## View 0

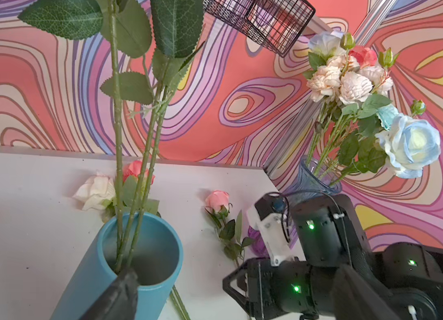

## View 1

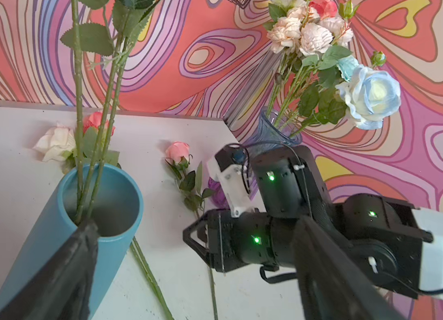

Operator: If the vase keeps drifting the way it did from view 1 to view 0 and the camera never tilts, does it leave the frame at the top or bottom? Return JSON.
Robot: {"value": "bottom"}
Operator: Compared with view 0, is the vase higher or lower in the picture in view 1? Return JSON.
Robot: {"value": "higher"}
